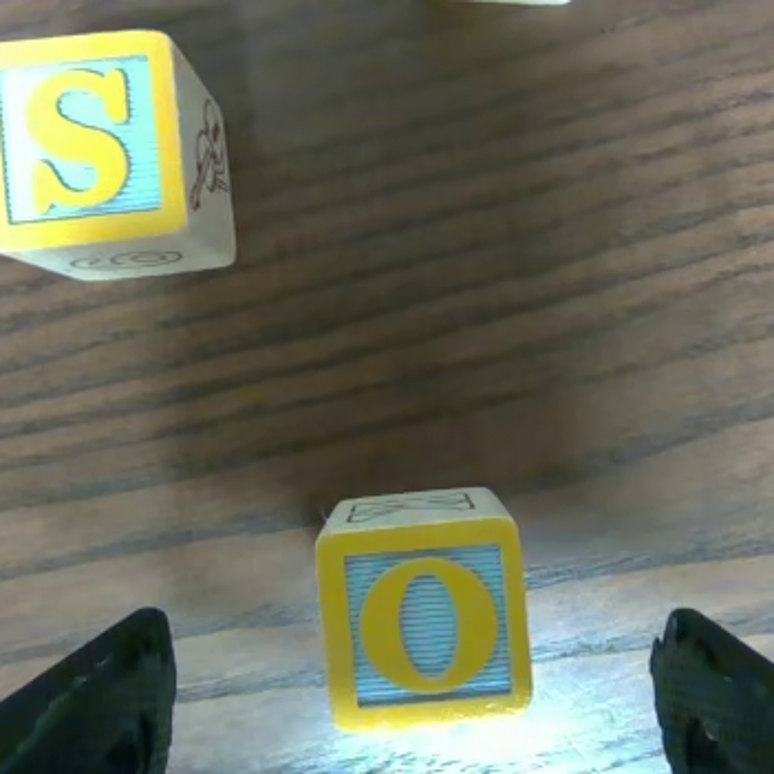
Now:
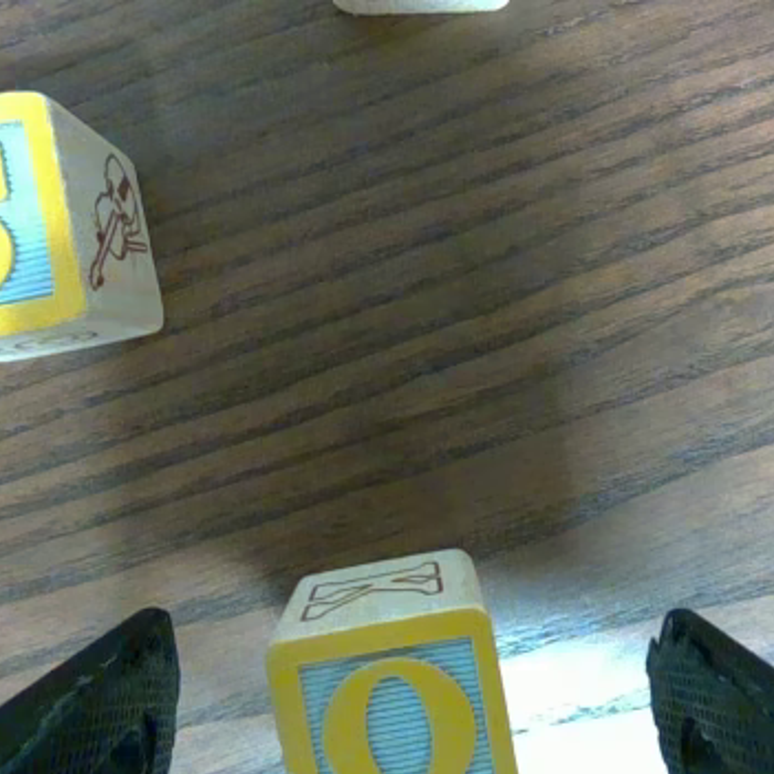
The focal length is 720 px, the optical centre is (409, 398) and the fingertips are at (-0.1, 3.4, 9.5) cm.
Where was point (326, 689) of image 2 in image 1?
[366, 581]
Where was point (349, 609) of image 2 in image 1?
[390, 516]
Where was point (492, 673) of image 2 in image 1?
[516, 580]
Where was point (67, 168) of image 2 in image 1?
[181, 101]
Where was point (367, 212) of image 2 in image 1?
[427, 176]
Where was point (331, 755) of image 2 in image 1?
[367, 641]
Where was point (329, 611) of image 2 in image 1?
[372, 518]
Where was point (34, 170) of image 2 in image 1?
[153, 100]
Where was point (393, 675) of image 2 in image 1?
[428, 574]
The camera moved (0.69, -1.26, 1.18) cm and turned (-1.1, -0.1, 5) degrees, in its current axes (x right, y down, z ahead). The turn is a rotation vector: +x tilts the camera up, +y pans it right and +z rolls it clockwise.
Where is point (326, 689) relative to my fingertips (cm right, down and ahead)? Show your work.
Match in image 1: (366, 581)
Lens distortion: small
Corrected for the turn = (366, 581) rotated by (1.1, 0.1, -5) degrees = (383, 569)
Parallax in y = 569 - 689 = -120 px
Pixels from centre = 569 - 398 = 171 px
Depth = (focal length · move down - pixels from centre · move ahead) / parallax = (720 · (-1.26) - 171 · 1.18) / (-120) = (-907.2 - 201.78) / (-120) = -1108.98 / (-120) = 9.2 cm
Right of the camera = (x - centre x) · depth / focal length = (326 - 409) · 9.2 / 720 = -1.1 cm
Down from the camera = (y - centre y) · depth / focal length = (689 - 398) · 9.2 / 720 = 3.7 cm
From the fingertips = (right, down, depth) - fingertips = (-1.1, 3.7, 9.2) - (-0.1, 3.4, 9.5) = (-1.0, 0.3, -0.3) cm
Between the fingers? yes
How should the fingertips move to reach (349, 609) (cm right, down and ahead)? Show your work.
Match in image 1: (390, 516)
Lens distortion: small
Corrected for the turn = (390, 516) rotated by (1.1, 0.1, -5) degrees = (401, 503)
Parallax in y = 503 - 609 = -106 px
Pixels from centre = 503 - 398 = 105 px
Depth = (focal length · move down - pixels from centre · move ahead) / parallax = (720 · (-1.26) - 105 · 1.18) / (-106) = (-907.2 - 123.9) / (-106) = -1031.1 / (-106) = 9.7 cm
Right of the camera = (x - centre x) · depth / focal length = (349 - 409) · 9.7 / 720 = -0.8 cm
Down from the camera = (y - centre y) · depth / focal length = (609 - 398) · 9.7 / 720 = 2.8 cm
From the fingertips = (right, down, depth) - fingertips = (-0.8, 2.8, 9.7) - (-0.1, 3.4, 9.5) = (-0.7, -0.6, 0.2) cm
Between the fingers? yes
